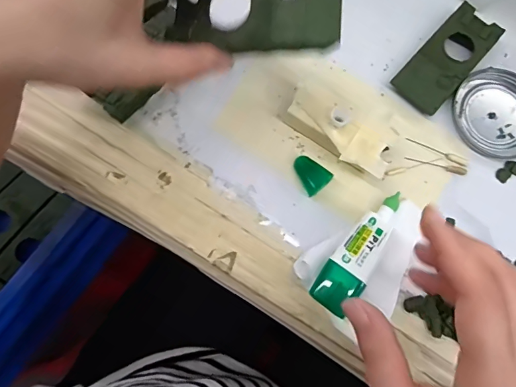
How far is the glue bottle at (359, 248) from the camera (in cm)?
29.7
